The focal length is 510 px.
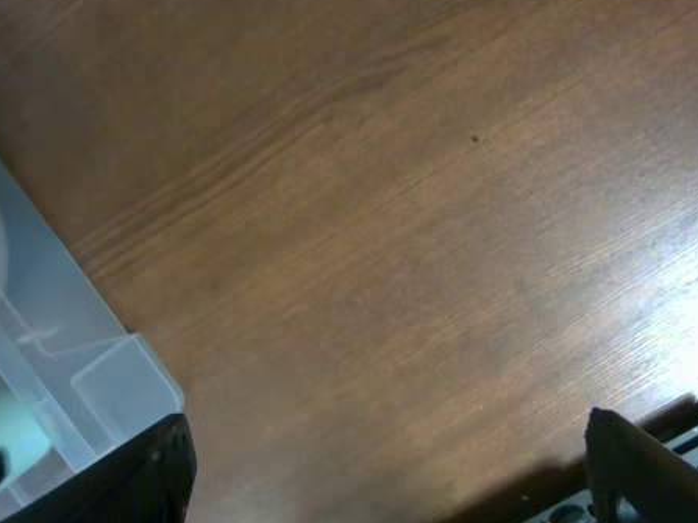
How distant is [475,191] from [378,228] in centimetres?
7.5

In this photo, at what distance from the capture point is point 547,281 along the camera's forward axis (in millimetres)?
357

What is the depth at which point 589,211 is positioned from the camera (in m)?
0.347

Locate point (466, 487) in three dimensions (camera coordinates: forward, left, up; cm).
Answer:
(38.2, -9.0, -17.3)

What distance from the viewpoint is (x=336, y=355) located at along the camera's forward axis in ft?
1.267

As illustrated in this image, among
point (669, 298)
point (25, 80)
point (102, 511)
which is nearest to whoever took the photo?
point (102, 511)

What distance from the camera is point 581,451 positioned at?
1.200 feet

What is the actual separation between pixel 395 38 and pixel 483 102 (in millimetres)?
77

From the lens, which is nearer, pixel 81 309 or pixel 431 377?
pixel 431 377

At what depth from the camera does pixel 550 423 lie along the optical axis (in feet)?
1.205

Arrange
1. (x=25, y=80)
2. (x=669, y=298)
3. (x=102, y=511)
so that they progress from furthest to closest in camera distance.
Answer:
(x=25, y=80) → (x=669, y=298) → (x=102, y=511)

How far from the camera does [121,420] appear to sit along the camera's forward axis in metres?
0.415

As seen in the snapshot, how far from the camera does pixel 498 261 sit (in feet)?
1.183

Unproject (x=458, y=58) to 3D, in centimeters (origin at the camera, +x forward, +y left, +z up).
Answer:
(35.0, -7.7, 14.3)

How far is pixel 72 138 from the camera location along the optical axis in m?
0.400

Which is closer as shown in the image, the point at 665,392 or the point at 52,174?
the point at 665,392

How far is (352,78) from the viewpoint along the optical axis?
0.363 m

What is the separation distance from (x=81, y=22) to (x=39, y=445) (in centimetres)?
30.9

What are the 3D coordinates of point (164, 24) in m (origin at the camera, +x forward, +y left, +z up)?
(0.380, 0.136, 0.176)

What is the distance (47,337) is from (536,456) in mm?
394

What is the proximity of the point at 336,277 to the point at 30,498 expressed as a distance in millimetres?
325

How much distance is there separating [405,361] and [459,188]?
5.28 inches

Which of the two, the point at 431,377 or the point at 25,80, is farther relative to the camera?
the point at 25,80
